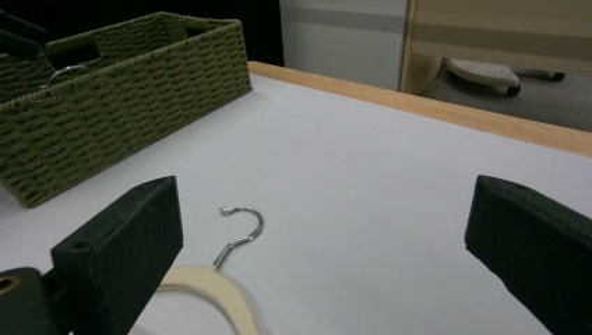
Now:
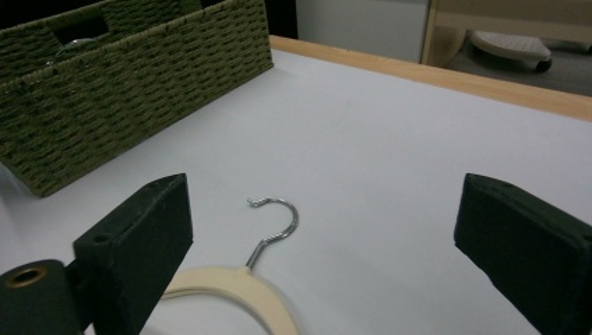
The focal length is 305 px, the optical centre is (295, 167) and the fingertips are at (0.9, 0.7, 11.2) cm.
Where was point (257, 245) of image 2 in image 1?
[224, 247]
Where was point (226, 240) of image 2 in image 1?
[198, 244]
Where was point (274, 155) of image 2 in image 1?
[246, 169]
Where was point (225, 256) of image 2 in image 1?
[196, 256]
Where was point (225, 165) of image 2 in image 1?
[201, 178]
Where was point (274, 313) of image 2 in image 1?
[237, 308]
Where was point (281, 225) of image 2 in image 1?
[247, 230]
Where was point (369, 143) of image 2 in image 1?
[333, 159]
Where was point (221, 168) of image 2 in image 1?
[197, 181]
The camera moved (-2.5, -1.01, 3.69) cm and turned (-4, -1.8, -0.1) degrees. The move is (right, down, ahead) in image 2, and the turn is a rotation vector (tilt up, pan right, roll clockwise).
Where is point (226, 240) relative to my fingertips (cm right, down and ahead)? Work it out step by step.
In image 1: (198, 244)
Lens distortion: small
With the camera's turn undone = (198, 244) rotated by (4, 1.8, 0.1) degrees = (210, 221)
Shift in y = 221 - 240 = -19 px
Pixels from centre = 221 - 167 = 54 px
Depth = (focal length * move down - pixels from centre * move ahead) / shift = (305 * (-1.01) - 54 * 3.69) / (-19) = (-308.05 - 199.26) / (-19) = -507.31 / (-19) = 26.7 cm
Right of the camera = (x - centre x) * depth / focal length = (226 - 295) * 26.7 / 305 = -6.0 cm
Down from the camera = (y - centre y) * depth / focal length = (240 - 167) * 26.7 / 305 = 6.4 cm
Offset = (right, down, depth) - fingertips = (-6.0, 6.4, 26.7) - (0.9, 0.7, 11.2) = (-6.9, 5.7, 15.5) cm
Would the fingertips close on that exact spot? no
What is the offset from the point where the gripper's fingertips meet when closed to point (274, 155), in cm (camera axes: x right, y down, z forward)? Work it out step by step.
In image 1: (246, 169)
Lens distortion: small
With the camera's turn undone = (246, 169) rotated by (4, 1.8, 0.1) degrees = (256, 148)
Shift in x = 256 - 274 = -18 px
Pixels from centre = 256 - 295 = -39 px
Depth = (focal length * move right - pixels from centre * move ahead) / shift = (305 * (-2.5) - (-39) * 3.69) / (-18) = (-762.5 - (-143.91)) / (-18) = -618.59 / (-18) = 34.4 cm
Right of the camera = (x - centre x) * depth / focal length = (274 - 295) * 34.4 / 305 = -2.4 cm
Down from the camera = (y - centre y) * depth / focal length = (155 - 167) * 34.4 / 305 = -1.4 cm
Offset = (right, down, depth) - fingertips = (-2.4, -1.4, 34.4) - (0.9, 0.7, 11.2) = (-3.3, -2.1, 23.2) cm
Would the fingertips close on that exact spot? no
